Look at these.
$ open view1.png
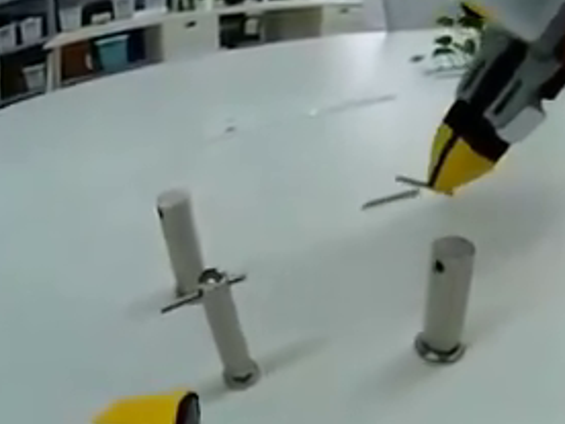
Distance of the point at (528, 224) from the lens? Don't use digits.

thirty centimetres

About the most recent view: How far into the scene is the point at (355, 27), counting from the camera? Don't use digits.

three hundred thirty-one centimetres

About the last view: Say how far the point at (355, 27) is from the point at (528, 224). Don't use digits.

three hundred forty centimetres

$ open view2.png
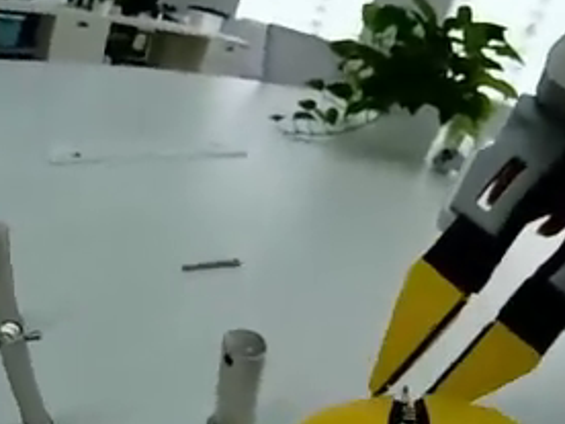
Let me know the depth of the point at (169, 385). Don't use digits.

twenty-three centimetres

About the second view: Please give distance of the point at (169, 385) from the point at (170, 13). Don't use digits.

three hundred ninety-six centimetres

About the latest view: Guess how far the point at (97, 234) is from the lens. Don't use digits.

thirty-four centimetres

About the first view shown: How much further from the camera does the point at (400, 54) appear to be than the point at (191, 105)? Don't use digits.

twenty-nine centimetres

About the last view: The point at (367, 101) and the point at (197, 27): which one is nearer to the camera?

the point at (367, 101)

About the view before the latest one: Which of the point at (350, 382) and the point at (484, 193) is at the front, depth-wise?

the point at (350, 382)

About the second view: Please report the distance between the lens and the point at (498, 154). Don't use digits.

fifteen centimetres

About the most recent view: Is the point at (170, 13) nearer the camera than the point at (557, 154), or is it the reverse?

the point at (557, 154)

